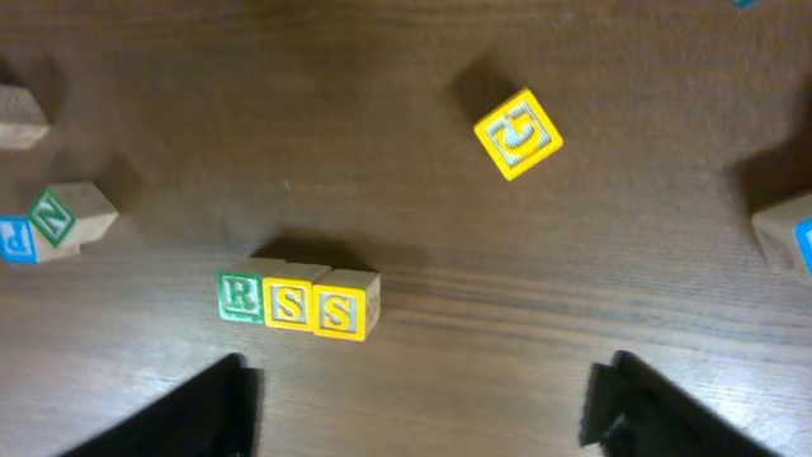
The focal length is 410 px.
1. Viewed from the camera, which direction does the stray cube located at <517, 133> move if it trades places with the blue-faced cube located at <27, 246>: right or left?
left
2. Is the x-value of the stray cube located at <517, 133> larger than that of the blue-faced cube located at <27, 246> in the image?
yes
